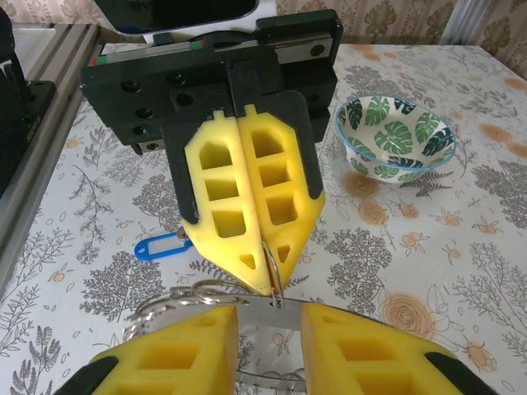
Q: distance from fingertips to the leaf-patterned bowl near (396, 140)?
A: The fingertips are 13.2 inches from the leaf-patterned bowl near (396, 140).
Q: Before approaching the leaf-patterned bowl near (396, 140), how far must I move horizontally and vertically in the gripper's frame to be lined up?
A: Aligning the claw with the leaf-patterned bowl near (396, 140) in the tool frame takes 6.1 inches to the right and 1.0 inches down.
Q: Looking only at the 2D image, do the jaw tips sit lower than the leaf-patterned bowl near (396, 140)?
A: Yes.
